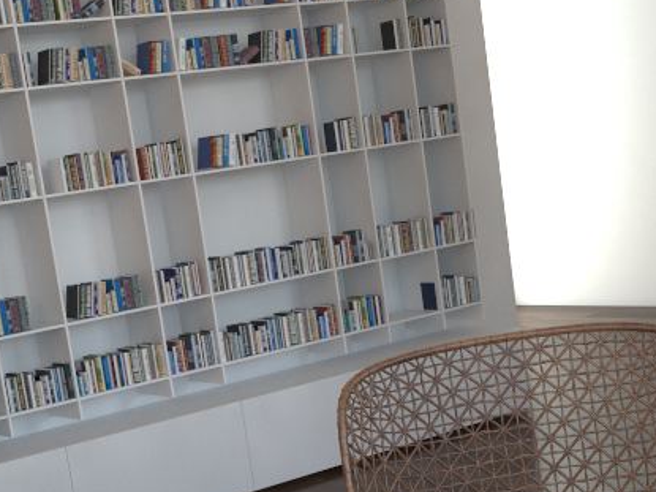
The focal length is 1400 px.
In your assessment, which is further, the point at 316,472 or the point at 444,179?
the point at 444,179

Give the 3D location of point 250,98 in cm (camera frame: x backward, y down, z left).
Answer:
(-502, -52, 28)

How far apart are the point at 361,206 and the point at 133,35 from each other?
1.01 meters

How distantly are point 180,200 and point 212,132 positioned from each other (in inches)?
13.7

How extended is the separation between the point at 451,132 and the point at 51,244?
1.69m

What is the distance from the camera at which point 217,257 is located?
4708 millimetres

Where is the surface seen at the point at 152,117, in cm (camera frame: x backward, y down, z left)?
(-475, -43, 59)

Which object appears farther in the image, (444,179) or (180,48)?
(444,179)

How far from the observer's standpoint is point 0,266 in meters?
4.43

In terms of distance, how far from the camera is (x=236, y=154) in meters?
4.75

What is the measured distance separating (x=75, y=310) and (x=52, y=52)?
79 cm

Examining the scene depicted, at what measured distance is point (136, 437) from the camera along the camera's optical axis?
14.1ft

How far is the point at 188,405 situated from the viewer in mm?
4584

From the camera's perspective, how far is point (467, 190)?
5.32 meters

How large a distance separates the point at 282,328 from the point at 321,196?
0.48 m

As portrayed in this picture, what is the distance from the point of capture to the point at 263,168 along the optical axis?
5.04m

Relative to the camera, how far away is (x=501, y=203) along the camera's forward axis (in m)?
5.73

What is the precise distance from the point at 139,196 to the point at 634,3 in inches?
152

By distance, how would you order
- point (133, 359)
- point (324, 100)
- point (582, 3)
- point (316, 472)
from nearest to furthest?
point (133, 359), point (316, 472), point (324, 100), point (582, 3)

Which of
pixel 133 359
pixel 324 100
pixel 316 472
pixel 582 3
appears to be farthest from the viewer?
pixel 582 3

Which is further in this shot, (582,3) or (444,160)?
(582,3)

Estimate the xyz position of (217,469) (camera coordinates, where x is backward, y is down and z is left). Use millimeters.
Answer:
(-4475, 721, 359)

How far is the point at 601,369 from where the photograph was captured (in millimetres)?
2561
